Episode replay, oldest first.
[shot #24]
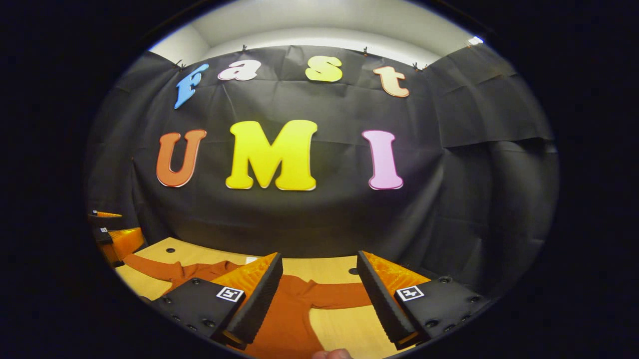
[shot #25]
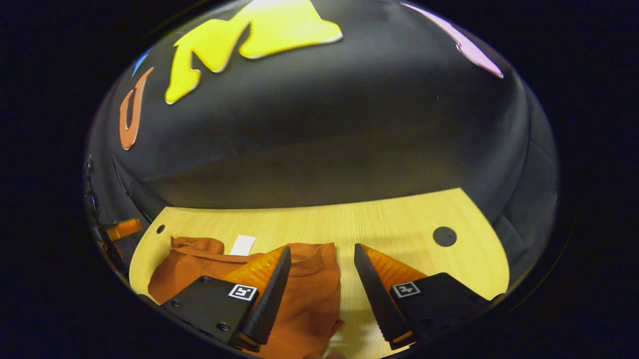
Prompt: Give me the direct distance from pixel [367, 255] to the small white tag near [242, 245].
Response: 266 millimeters

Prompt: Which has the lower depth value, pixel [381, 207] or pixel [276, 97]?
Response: pixel [276, 97]

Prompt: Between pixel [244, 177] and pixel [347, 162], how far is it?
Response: 209 millimeters

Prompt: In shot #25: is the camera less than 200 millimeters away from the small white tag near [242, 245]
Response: no

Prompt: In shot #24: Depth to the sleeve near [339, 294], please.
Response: 388 millimeters

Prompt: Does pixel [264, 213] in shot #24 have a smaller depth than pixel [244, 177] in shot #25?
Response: no

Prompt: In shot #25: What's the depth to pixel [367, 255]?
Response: 117 millimeters

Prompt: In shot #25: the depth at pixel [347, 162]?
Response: 275 millimeters

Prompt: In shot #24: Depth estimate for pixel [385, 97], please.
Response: 721 millimeters

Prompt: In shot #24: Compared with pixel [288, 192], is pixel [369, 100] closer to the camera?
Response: no

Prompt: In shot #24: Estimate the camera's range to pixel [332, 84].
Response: 679 millimeters

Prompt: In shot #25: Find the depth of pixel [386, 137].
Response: 238 millimeters

